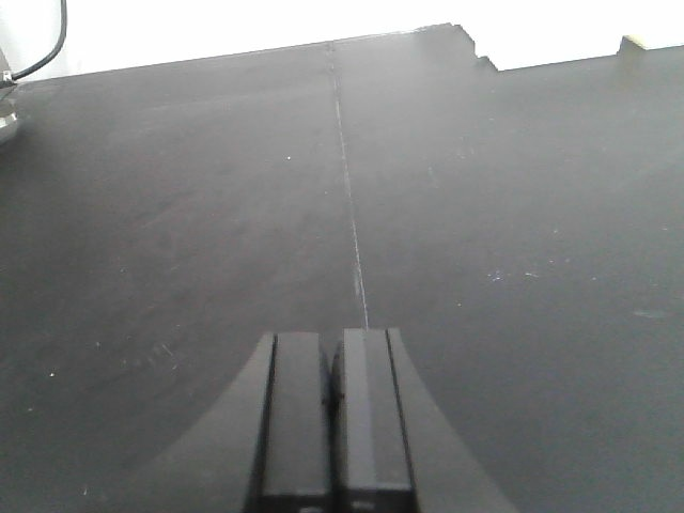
The depth at the surface at (552, 416) is 9.5 in.
The distance between the lens and the surface at (446, 307) is 11.9 in.
Of the surface at (628, 444) and the surface at (455, 239), the one nearer the lens is the surface at (628, 444).
The depth at the surface at (267, 444) is 3.2 in.
Taking depth into account, the surface at (628, 444) and the surface at (446, 307) are 4.3 in apart.
Seen from the camera, the surface at (377, 408) lies at a depth of 3.4 in.
The surface at (579, 127) is at a depth of 17.8 in.
The direct distance between the surface at (579, 127) and the surface at (267, 444) works out to 17.7 in.
